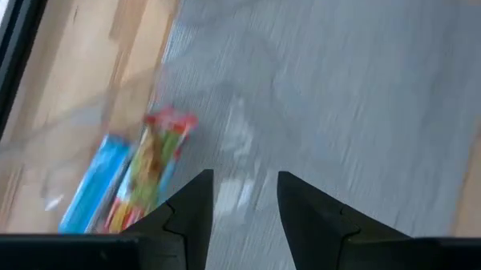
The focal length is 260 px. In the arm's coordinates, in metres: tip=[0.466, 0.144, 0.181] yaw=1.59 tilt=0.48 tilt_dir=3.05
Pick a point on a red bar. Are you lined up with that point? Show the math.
Red bar: pixel (148, 169)
Going straight down, the gripper lands at: (227, 177)
Error right in the image ~ -0.073 m
Error up in the image ~ 0.007 m
Image right, in the arm's axes = (cos(yaw), sin(yaw)) = (cos(1.59), sin(1.59)) = (-0.019, 1.000)
Image up, in the arm's axes = (-sin(yaw), cos(yaw)) = (-1.000, -0.019)
Move = error right * image right + error up * image up = -0.073 * (-0.019, 1.000) + 0.007 * (-1.000, -0.019) = (-0.006, -0.073) m
New position = tip + move = (0.466, 0.144) + (-0.006, -0.073) = (0.460, 0.071) m
Distance to move = sqrt((-0.006)**2 + (-0.073)**2) = 0.073 m
Lined up (within 0.02 m)? 0.073 >= 0.02, so no
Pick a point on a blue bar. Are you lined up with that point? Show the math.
Blue bar: pixel (96, 185)
Going straight down, the gripper lands at: (227, 177)
Error right in the image ~ -0.122 m
Error up in the image ~ -0.008 m
Image right, in the arm's axes = (cos(yaw), sin(yaw)) = (cos(1.59), sin(1.59)) = (-0.019, 1.000)
Image up, in the arm's axes = (-sin(yaw), cos(yaw)) = (-1.000, -0.019)
Move = error right * image right + error up * image up = -0.122 * (-0.019, 1.000) + (-0.008) * (-1.000, -0.019) = (0.010, -0.122) m
New position = tip + move = (0.466, 0.144) + (0.010, -0.122) = (0.476, 0.022) m
Distance to move = sqrt(0.010**2 + (-0.122)**2) = 0.122 m
Lined up (within 0.02 m)? 0.122 >= 0.02, so no
